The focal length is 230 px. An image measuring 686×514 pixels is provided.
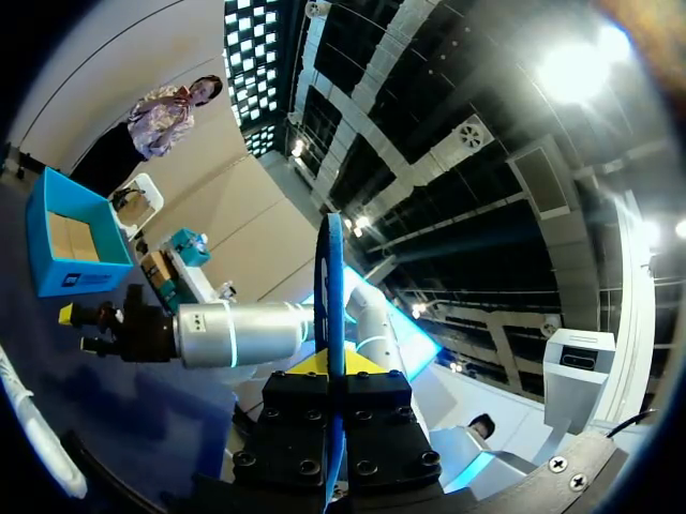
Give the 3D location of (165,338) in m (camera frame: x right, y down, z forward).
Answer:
(-0.230, 0.101, 0.219)

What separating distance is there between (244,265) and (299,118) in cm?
561.7

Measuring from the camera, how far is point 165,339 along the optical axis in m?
0.219

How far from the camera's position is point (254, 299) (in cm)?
201.0

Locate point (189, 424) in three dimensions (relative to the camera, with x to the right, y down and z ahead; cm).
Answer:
(-45.8, 49.0, 43.3)

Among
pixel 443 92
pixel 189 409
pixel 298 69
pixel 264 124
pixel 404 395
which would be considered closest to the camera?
pixel 404 395

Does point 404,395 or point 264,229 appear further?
point 264,229

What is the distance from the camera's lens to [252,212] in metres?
2.276

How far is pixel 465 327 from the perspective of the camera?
585.6cm

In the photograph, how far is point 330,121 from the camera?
193.96 inches

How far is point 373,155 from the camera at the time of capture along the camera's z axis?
4811mm

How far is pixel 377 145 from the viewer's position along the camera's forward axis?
4.307m

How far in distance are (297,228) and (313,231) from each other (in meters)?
0.171

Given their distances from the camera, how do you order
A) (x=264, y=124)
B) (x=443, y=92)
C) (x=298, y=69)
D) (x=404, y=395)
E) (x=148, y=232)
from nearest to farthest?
(x=404, y=395)
(x=148, y=232)
(x=443, y=92)
(x=298, y=69)
(x=264, y=124)

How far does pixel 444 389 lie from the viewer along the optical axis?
6.919 ft

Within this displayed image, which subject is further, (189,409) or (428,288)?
(428,288)

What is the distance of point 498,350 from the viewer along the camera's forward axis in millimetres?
4955

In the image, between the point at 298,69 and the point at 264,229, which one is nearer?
the point at 264,229

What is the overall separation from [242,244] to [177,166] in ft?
3.927

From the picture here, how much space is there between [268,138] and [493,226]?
23.222 feet

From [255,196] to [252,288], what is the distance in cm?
103.5

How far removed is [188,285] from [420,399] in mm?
2587

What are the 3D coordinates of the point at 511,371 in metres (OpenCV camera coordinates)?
(5.080, 3.235, 4.730)
